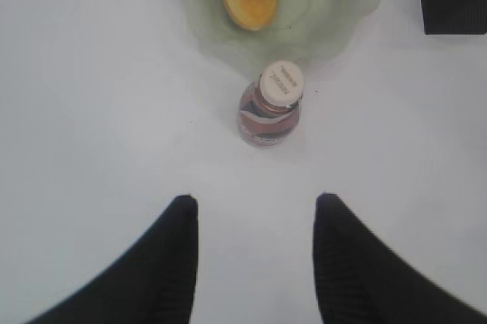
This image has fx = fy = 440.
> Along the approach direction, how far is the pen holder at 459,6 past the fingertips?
around 0.351 m
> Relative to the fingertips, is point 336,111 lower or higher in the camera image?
higher
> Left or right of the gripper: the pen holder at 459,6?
right
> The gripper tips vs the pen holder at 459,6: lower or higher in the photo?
lower
